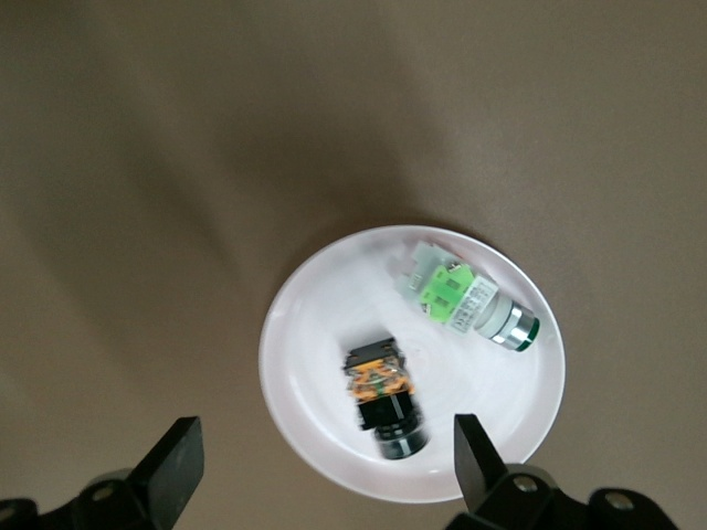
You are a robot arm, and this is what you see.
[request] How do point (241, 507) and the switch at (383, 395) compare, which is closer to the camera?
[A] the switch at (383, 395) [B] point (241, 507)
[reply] [A] the switch at (383, 395)
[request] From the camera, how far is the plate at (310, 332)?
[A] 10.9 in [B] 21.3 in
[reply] [A] 10.9 in
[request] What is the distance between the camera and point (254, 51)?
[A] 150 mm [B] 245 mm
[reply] [B] 245 mm
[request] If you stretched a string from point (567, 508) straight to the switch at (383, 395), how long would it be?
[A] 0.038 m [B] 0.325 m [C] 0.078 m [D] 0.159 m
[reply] [D] 0.159 m
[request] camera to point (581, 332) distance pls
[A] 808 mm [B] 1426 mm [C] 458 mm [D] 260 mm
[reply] [D] 260 mm
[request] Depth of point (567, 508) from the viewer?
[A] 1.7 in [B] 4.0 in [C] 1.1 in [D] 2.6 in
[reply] [B] 4.0 in
